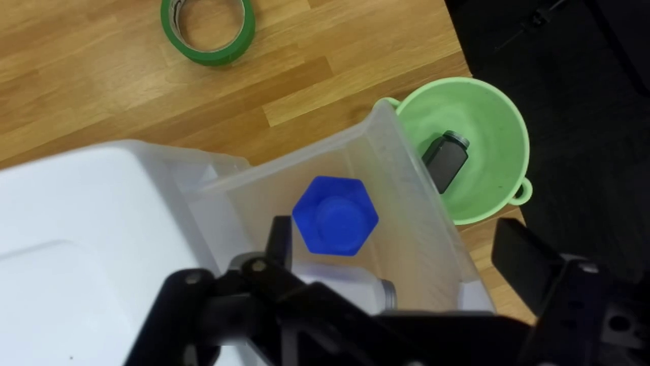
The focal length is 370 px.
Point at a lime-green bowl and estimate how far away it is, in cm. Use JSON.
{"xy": [459, 104], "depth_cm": 44.6}
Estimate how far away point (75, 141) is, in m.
0.434
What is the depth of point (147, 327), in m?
0.089
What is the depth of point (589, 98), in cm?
126.5
